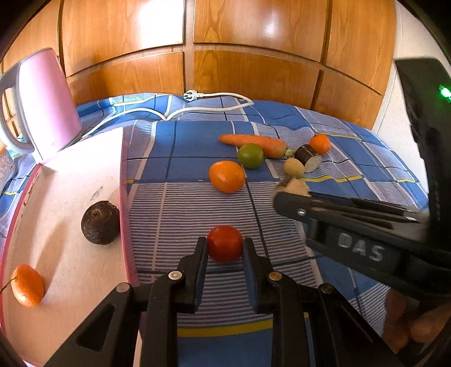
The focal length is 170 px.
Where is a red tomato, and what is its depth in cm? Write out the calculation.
Location: (225, 241)
Edges: (224, 225), (224, 263)
Apparent size = 263 - 225 = 38 px
Real size ~ 2.8 cm
Depth = focal length * real size / apparent size = 170 * 2.8 / 38 = 12.5 cm
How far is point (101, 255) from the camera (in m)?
0.12
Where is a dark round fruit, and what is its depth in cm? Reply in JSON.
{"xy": [100, 222], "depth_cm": 11.7}
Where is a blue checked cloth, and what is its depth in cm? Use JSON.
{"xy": [197, 141], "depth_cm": 25.7}
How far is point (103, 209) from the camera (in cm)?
12.5
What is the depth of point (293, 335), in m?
0.04
